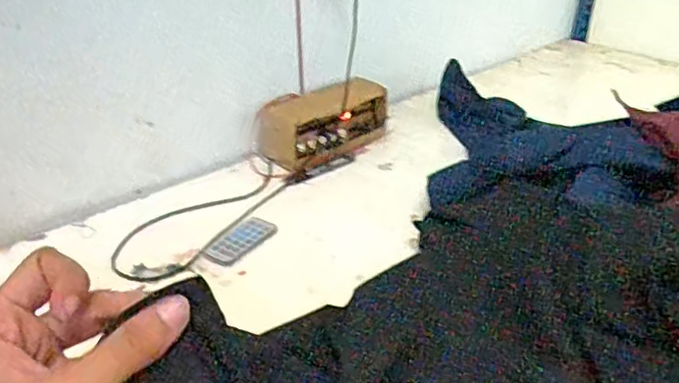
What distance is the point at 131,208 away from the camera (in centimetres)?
74.2

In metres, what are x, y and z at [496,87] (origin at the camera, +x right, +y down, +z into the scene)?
(0.278, -0.183, 1.047)

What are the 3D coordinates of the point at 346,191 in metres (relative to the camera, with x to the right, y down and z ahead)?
(0.009, -0.001, 0.745)

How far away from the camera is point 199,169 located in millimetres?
794

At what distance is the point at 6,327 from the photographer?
0.25 m

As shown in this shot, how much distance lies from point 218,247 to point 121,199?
0.568ft

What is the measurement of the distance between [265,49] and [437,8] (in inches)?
14.57

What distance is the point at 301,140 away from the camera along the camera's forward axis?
31.38 inches

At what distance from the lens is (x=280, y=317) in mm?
575

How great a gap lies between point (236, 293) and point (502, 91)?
25.77 inches

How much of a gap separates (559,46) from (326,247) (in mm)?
821

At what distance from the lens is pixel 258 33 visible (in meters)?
0.76

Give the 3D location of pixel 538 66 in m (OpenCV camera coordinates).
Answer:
(0.378, -0.238, 1.128)

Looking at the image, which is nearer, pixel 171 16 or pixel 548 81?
pixel 171 16

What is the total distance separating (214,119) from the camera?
0.77 m

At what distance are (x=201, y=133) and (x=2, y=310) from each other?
0.54 m

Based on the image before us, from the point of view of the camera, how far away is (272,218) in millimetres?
702

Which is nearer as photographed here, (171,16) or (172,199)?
(171,16)

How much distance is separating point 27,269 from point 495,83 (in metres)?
0.93

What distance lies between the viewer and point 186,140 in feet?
2.50

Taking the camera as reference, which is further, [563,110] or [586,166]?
[563,110]

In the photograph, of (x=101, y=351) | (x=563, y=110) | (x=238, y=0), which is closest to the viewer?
(x=101, y=351)

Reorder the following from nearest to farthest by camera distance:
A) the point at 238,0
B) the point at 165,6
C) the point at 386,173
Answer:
the point at 165,6 < the point at 238,0 < the point at 386,173
